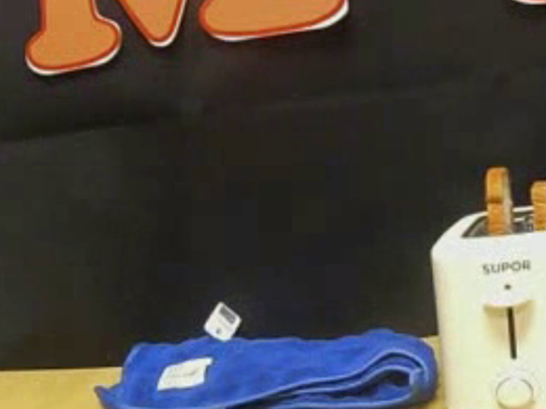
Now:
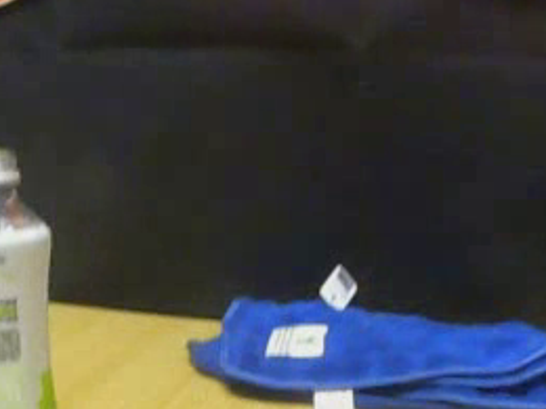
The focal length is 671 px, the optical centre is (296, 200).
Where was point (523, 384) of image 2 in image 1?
[368, 385]
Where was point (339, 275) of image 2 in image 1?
[221, 311]
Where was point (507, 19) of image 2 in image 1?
[317, 60]
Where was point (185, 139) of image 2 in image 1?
[66, 214]
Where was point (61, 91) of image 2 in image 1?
out of view
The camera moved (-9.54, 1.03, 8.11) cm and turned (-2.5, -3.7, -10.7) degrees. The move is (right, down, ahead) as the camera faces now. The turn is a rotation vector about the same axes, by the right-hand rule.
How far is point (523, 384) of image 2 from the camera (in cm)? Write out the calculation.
In image 1: (368, 385)
Lens distortion: too large to triangulate
Estimated depth: about 43.3 cm
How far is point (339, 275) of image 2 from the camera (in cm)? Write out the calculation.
In image 1: (221, 311)
Lens distortion: too large to triangulate
Estimated depth: about 61.7 cm
